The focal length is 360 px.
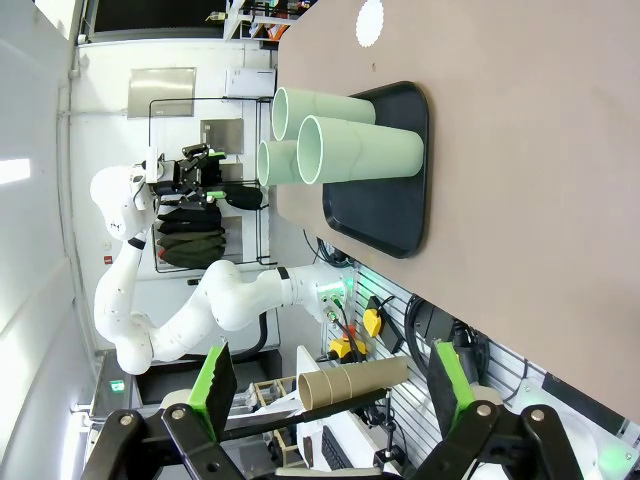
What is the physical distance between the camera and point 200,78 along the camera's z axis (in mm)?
3832

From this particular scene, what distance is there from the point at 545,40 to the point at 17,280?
11.931 ft

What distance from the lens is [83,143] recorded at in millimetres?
3619

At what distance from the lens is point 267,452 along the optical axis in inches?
118.82

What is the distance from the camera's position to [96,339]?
420.5 centimetres

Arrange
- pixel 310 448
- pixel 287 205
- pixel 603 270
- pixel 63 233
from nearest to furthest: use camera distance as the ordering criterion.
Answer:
1. pixel 603 270
2. pixel 287 205
3. pixel 310 448
4. pixel 63 233

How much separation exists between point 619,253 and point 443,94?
0.294m

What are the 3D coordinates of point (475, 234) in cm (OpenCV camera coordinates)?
(18.4, -1.9, 40.4)

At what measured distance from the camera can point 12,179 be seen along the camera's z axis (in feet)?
7.598

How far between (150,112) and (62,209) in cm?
158.7

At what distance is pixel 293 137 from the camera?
53.7 cm

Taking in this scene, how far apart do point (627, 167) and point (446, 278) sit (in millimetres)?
279

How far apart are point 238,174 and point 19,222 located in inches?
100.66

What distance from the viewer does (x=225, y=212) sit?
4226 millimetres

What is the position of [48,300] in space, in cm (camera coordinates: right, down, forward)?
(-280.8, 51.9, 293.8)

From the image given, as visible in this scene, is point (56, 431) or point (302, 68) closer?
point (302, 68)

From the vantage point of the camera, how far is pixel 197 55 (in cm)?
376.4

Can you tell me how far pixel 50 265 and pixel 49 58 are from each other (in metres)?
2.318

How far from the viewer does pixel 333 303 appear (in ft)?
3.357

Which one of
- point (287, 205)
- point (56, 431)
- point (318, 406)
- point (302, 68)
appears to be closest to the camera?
point (318, 406)

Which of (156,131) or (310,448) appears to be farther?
(156,131)

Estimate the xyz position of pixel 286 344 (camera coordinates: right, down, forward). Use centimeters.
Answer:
(-43.9, 118.7, 441.6)

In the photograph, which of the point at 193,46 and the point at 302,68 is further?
the point at 193,46
